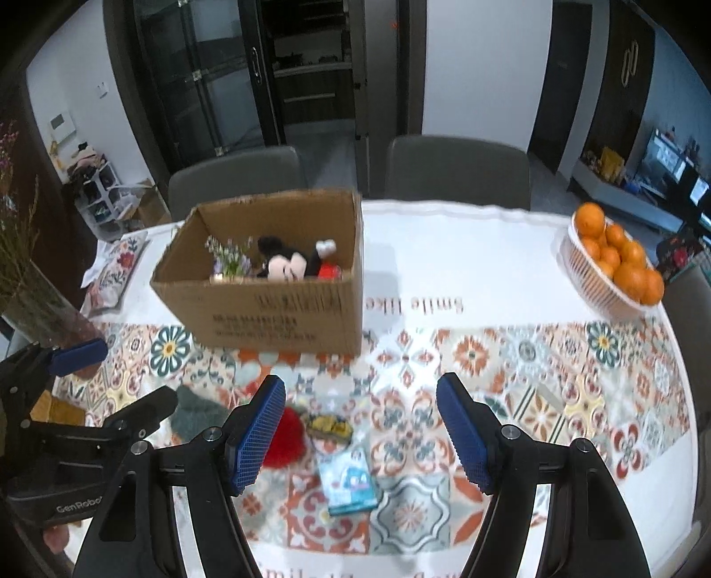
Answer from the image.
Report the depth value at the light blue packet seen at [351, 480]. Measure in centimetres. About 24.1 cm
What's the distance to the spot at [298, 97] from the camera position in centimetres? About 236.0 cm
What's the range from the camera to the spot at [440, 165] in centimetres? About 53.2 cm
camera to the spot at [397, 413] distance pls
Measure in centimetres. About 30.8 cm
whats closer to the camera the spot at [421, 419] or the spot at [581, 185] The spot at [421, 419]
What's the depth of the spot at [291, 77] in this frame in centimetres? About 213.8 cm
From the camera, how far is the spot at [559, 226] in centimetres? About 49.9 cm
